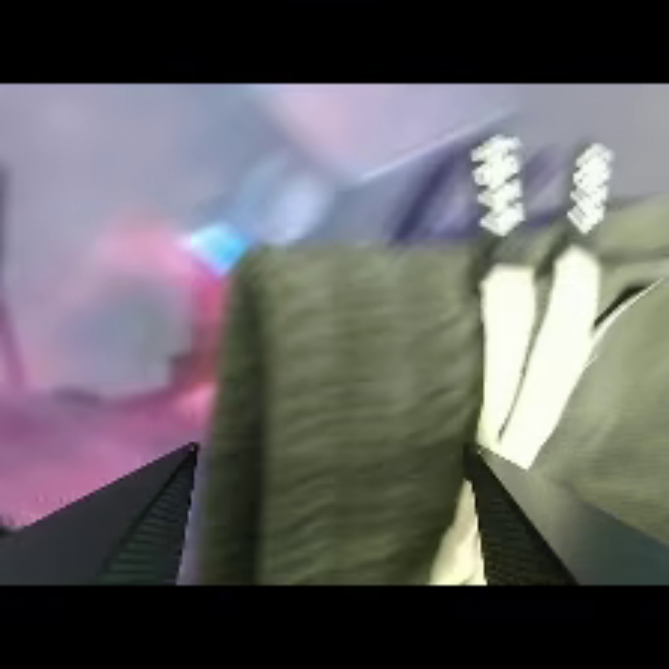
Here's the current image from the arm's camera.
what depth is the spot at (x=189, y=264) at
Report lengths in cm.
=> 16.8
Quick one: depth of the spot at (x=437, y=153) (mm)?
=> 189
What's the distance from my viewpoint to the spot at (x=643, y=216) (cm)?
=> 21.8
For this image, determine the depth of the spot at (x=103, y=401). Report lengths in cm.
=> 16.5
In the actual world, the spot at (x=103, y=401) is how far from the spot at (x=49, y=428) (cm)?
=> 1.3
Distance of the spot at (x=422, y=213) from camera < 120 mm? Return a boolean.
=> false
